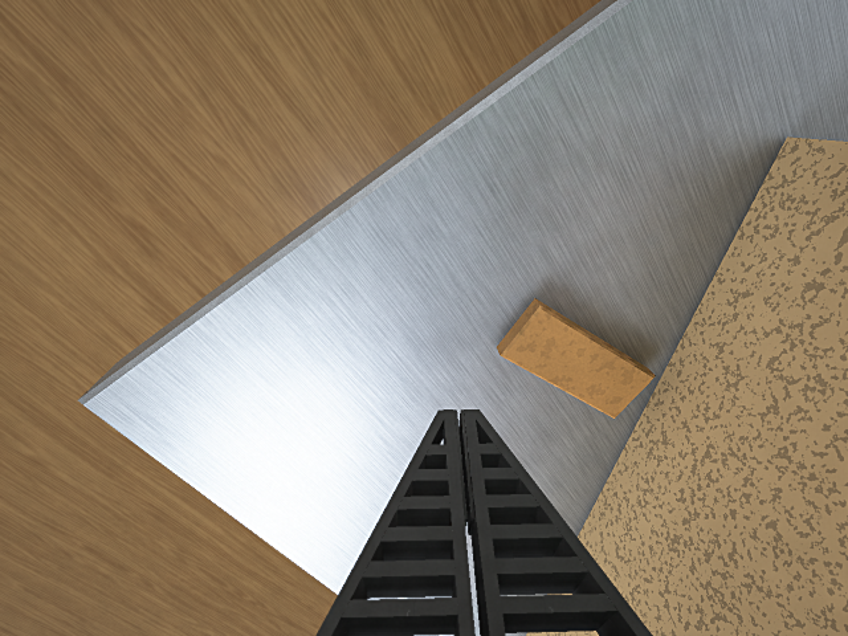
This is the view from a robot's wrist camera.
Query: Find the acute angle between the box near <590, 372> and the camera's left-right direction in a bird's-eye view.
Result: 33 degrees.
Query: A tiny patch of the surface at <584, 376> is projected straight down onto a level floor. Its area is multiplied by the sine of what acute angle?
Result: 90 degrees.
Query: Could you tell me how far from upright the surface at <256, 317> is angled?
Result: 90 degrees.
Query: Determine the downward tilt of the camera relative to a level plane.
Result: 64 degrees.
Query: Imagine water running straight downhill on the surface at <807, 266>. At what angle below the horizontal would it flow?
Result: 90 degrees.
